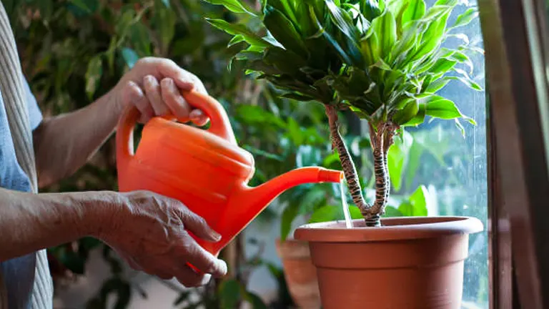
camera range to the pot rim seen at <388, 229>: 1.251 m
